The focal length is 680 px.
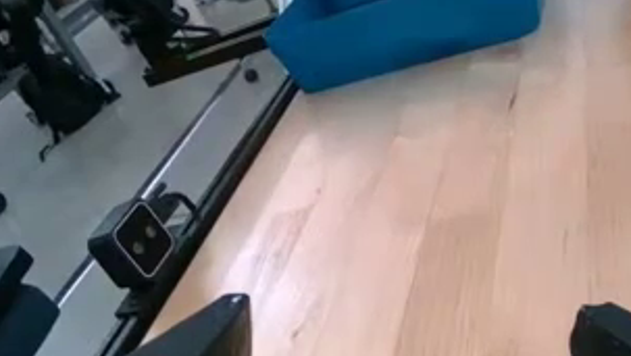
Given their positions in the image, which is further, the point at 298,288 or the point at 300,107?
the point at 300,107

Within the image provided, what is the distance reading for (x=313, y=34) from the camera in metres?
0.63

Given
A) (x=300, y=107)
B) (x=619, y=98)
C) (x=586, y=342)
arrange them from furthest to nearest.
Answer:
1. (x=300, y=107)
2. (x=619, y=98)
3. (x=586, y=342)

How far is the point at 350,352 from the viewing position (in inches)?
13.46

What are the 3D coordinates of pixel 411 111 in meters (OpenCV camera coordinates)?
(0.077, -0.053, 0.537)

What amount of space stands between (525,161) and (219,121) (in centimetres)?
37.6

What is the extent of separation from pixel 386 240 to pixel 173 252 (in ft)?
0.54

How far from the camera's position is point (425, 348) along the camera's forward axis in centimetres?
32.1

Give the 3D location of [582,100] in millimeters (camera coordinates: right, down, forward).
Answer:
(177, -51, 441)

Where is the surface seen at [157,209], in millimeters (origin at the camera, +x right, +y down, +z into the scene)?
(-116, 23, 504)

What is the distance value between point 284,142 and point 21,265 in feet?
2.94

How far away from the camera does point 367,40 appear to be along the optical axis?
61.0 cm

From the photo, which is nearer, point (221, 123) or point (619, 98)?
point (619, 98)

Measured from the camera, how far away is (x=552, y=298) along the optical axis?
311 mm

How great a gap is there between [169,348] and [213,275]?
0.39 m

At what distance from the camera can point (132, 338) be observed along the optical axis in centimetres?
43.4

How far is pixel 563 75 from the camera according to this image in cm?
47.8

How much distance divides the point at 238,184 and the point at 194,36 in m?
0.43

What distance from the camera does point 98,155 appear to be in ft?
11.65

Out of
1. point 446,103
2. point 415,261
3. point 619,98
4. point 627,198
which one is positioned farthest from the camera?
point 446,103

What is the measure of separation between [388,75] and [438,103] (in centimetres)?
9.8

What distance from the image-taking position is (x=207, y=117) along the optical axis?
2.439ft

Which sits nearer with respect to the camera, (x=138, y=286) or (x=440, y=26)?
(x=138, y=286)
